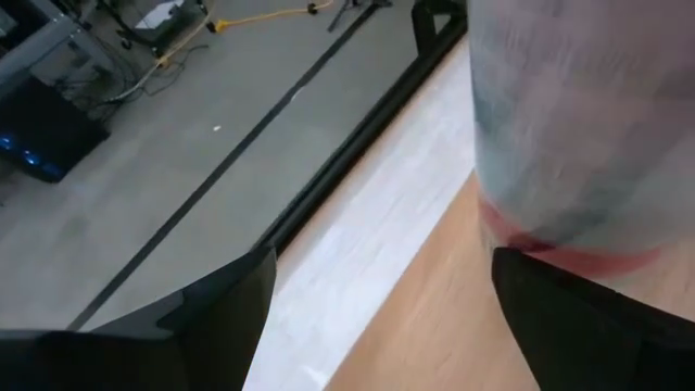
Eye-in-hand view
> Which of these is closer to the viewer: the spot at (408, 205) or the spot at (115, 101)?
The spot at (408, 205)
> Please report the distance between the lens and the spot at (436, 112). Round it. Don't use digits.
Thirty-eight centimetres
> Estimate depth: the spot at (176, 98). Round it. Don't use digits.
Two hundred twenty-four centimetres
> I want to know how far the spot at (169, 222) is from the camera. Round it. Don't use digits.
One hundred sixty-seven centimetres
> Estimate the real-world distance between the spot at (408, 205) and the spot at (61, 152). Round it. Don't use digits.
Two hundred fifty-five centimetres
> I need the actual distance from the spot at (176, 98) to the spot at (75, 230), not the on-screen one. Round it. Don't use digits.
Ninety-seven centimetres
> Give the 3D distance separating the spot at (115, 101) and the spot at (436, 112). Round it. Don't use digits.
Two hundred sixty-seven centimetres
> Compute the depth of the spot at (61, 152) in camera coordinates. Round it. Don't use digits.
Two hundred ten centimetres
